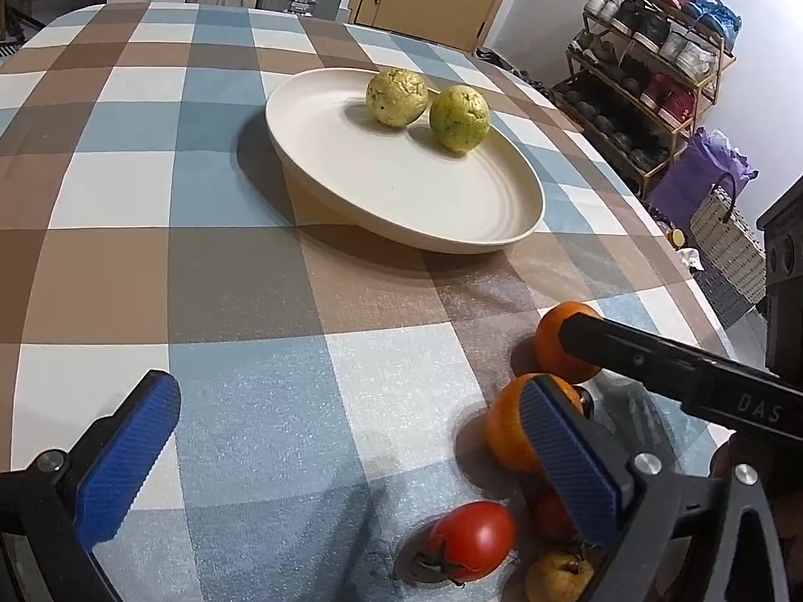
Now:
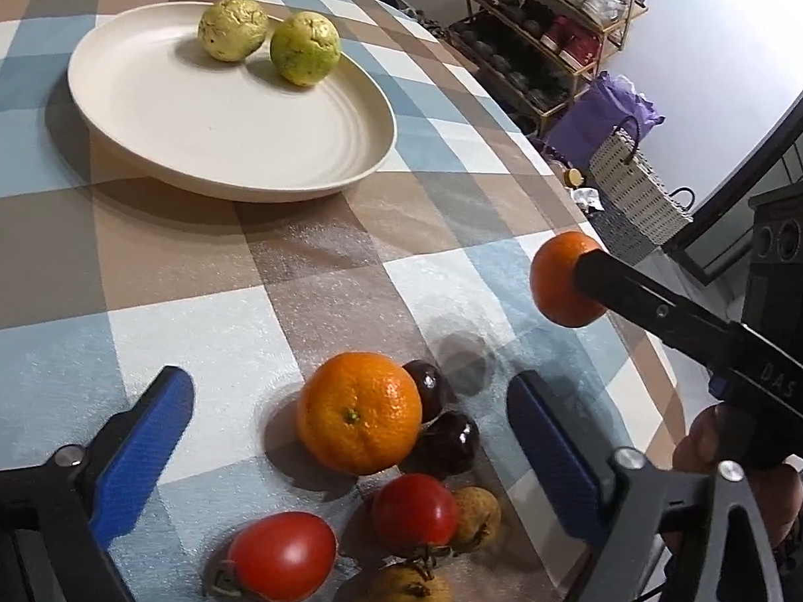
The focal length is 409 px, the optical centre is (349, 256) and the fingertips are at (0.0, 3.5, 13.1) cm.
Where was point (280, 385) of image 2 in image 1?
[466, 404]
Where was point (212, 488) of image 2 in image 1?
[419, 481]
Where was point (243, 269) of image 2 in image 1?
[433, 308]
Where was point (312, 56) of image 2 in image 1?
[469, 127]
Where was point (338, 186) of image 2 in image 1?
[504, 243]
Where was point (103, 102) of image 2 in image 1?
[302, 154]
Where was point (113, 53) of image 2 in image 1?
[296, 110]
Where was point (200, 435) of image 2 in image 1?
[407, 439]
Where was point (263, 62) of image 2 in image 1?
[422, 129]
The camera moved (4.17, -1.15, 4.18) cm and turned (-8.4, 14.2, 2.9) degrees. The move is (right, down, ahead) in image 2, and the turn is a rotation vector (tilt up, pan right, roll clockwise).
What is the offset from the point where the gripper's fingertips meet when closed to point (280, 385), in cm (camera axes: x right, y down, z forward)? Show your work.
Match in image 1: (466, 404)
Lens distortion: too large to triangulate
Depth by eye ≈ 16.5 cm
Right of the camera ≈ -2.9 cm
Down from the camera ≈ 5.5 cm
Offset = (right, down, depth) - fingertips = (-2.9, 5.5, 16.5) - (0.0, 3.5, 13.1) = (-2.9, 2.0, 3.4) cm
Between the fingers? no
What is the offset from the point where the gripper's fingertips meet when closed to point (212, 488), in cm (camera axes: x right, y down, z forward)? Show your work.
Match in image 1: (419, 481)
Lens distortion: too large to triangulate
Depth by eye ≈ 12.7 cm
Right of the camera ≈ -5.1 cm
Down from the camera ≈ 8.6 cm
Offset = (right, down, depth) - fingertips = (-5.1, 8.6, 12.7) - (0.0, 3.5, 13.1) = (-5.1, 5.1, -0.4) cm
Between the fingers? no
